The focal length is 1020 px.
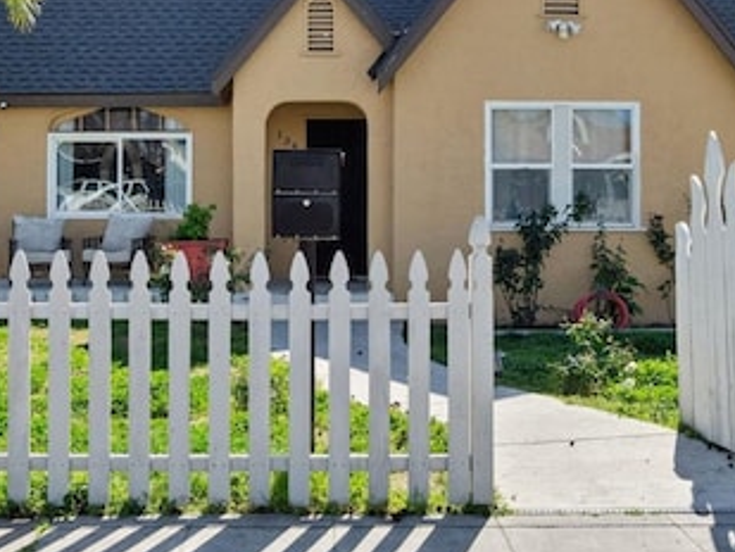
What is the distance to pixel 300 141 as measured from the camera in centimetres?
1631

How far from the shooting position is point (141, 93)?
1560 cm

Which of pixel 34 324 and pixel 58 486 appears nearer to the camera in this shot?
pixel 58 486

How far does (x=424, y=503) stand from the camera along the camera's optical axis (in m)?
5.33

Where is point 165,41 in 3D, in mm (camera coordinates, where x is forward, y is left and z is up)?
(16385, 3296, 3822)

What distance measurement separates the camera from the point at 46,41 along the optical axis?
53.1ft

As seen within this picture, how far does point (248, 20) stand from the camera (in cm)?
1697

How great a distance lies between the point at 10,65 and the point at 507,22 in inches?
310

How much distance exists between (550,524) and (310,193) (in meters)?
2.82

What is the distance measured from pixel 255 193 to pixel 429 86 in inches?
117

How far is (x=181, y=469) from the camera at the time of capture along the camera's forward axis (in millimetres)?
5303

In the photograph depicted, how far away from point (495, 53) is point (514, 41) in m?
0.30

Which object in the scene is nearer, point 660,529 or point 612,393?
point 660,529

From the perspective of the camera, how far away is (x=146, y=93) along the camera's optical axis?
15.6 metres

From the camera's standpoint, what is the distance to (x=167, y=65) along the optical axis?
16.0 m

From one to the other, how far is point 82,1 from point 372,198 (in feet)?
21.9

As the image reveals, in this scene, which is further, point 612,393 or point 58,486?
point 612,393

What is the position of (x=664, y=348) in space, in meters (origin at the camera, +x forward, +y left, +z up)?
(11.57, -3.33, -0.80)

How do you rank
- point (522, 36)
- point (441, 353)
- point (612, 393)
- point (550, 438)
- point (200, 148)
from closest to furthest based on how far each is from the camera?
point (550, 438), point (612, 393), point (441, 353), point (522, 36), point (200, 148)

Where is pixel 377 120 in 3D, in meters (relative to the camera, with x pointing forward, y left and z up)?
(14.09, -0.13, 2.17)

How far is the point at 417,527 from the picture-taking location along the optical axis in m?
5.14

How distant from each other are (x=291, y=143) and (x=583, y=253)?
5.22m

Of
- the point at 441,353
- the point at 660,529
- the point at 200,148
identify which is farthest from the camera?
the point at 200,148
